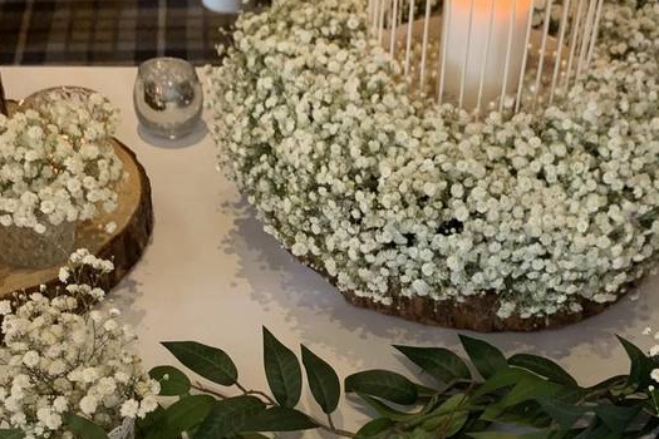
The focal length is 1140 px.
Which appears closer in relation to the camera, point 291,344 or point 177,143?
point 291,344

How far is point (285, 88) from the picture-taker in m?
1.12

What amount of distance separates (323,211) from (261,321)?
0.15 metres

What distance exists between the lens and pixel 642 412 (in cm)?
99

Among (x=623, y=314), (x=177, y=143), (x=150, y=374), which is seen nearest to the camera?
(x=150, y=374)

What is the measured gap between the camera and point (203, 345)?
100cm

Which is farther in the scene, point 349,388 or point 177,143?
point 177,143

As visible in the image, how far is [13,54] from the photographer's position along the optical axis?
2.73 metres

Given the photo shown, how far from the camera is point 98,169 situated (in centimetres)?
109

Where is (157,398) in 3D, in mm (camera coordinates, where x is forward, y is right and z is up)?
(966, -146, -152)

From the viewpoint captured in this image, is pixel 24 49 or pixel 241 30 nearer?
pixel 241 30

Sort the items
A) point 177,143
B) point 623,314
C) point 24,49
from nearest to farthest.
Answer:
1. point 623,314
2. point 177,143
3. point 24,49

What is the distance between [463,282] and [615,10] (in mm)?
411

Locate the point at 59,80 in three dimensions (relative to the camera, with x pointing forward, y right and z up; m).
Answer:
(1.48, -0.35, 0.18)

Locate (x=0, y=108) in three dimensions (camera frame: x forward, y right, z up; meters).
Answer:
(1.22, -0.35, 0.12)

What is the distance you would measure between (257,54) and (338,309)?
271 mm

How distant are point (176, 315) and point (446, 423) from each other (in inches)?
12.4

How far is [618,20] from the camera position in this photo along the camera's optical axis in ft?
4.02

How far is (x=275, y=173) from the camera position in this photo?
1.09 m

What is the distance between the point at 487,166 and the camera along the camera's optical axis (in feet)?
3.39

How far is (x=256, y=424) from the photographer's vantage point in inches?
37.3

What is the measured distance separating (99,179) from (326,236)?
0.72 feet

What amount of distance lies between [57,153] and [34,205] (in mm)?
62
